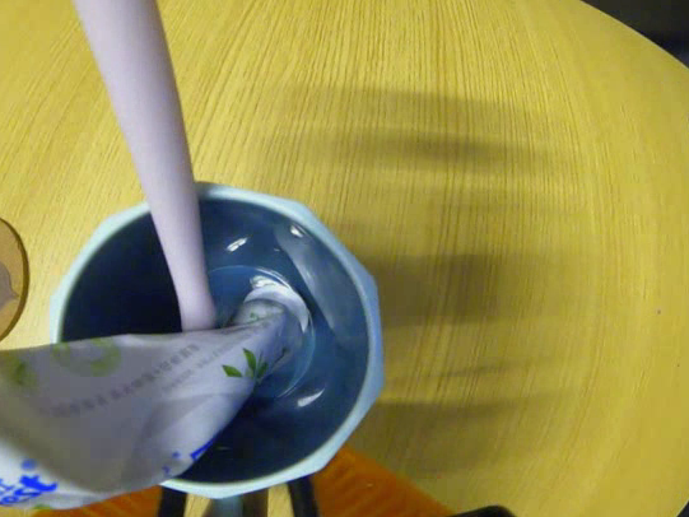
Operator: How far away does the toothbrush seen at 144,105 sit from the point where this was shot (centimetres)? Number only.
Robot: 5
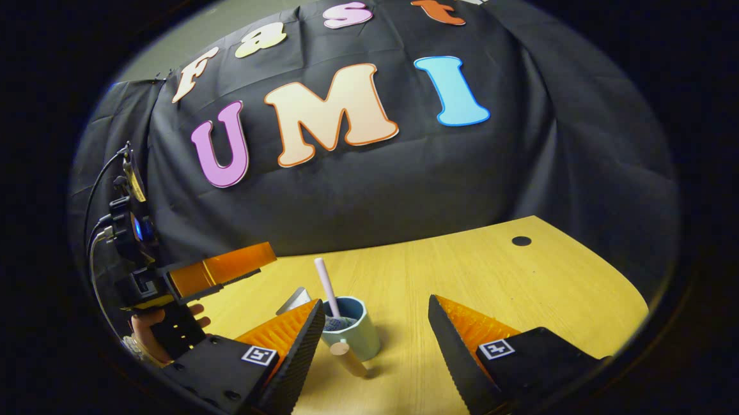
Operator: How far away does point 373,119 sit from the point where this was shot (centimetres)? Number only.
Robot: 53
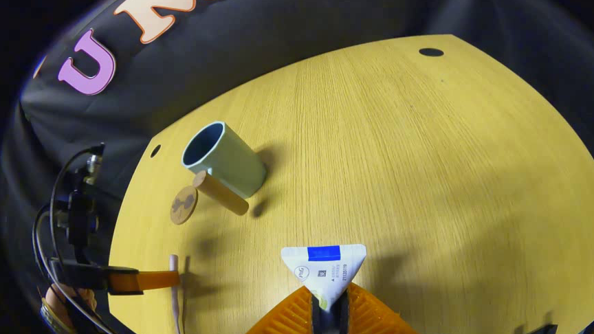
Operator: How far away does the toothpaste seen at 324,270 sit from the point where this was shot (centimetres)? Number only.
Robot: 11
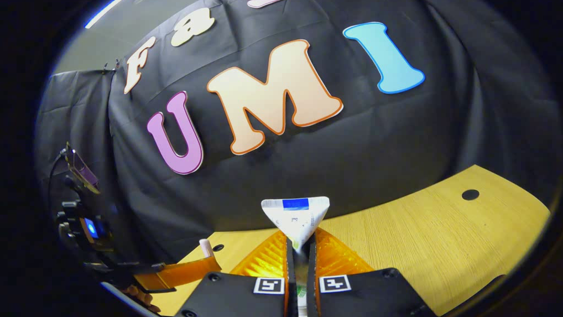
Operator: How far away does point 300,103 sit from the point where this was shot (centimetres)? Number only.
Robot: 47
